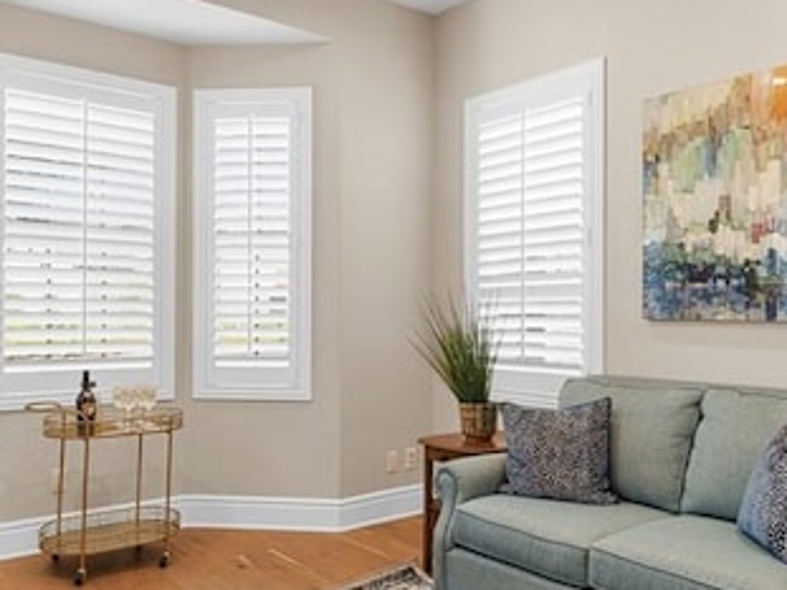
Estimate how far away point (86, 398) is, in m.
3.703
